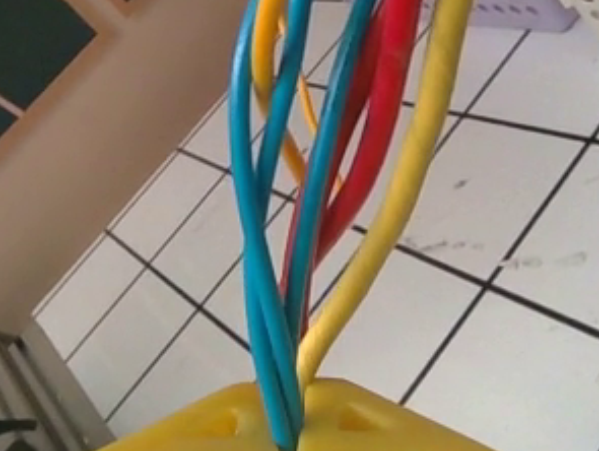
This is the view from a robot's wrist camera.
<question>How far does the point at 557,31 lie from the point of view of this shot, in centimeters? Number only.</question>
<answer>50.8</answer>
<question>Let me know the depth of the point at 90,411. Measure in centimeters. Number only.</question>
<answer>57.3</answer>
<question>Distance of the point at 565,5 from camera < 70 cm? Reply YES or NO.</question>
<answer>YES.</answer>
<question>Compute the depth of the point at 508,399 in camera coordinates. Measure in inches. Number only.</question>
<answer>14.8</answer>
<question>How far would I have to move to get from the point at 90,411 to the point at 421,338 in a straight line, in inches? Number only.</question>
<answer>10.4</answer>
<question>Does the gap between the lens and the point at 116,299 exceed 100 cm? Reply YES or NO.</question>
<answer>NO.</answer>
